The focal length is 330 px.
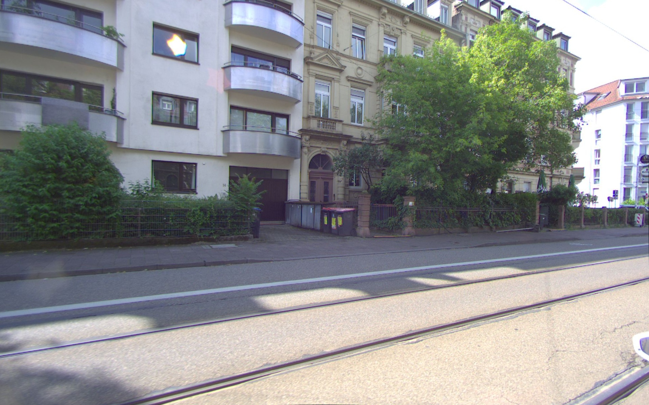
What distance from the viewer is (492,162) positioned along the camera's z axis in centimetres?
1614

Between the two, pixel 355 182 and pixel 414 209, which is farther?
pixel 355 182

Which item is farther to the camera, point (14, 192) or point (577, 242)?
point (577, 242)

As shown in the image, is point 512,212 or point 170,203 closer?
point 170,203

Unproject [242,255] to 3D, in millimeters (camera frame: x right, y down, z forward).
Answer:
(-2135, 1228, 8383)

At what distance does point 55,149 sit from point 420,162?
487 inches

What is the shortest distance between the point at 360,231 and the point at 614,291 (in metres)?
8.29

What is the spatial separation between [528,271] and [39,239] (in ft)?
38.7

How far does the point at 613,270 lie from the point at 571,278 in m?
1.94

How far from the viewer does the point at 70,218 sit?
877cm

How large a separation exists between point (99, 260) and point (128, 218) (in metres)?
2.57

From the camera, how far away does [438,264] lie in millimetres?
8046

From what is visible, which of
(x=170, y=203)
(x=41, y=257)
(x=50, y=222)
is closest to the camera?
(x=41, y=257)

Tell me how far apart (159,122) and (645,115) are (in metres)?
57.5

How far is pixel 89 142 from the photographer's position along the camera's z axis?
9.01 metres

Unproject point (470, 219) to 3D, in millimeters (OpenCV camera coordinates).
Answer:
(7351, 698, 17022)

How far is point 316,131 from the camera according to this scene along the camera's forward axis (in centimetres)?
1829

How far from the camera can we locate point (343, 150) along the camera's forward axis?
19.9 m

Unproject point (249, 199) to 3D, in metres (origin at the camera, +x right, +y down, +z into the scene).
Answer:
(-2.61, -0.16, 11.18)

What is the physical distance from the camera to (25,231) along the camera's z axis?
8.65 meters

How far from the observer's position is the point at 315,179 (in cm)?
1929

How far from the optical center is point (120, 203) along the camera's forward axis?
9447 millimetres

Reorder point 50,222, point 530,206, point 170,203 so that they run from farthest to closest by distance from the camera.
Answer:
point 530,206
point 170,203
point 50,222
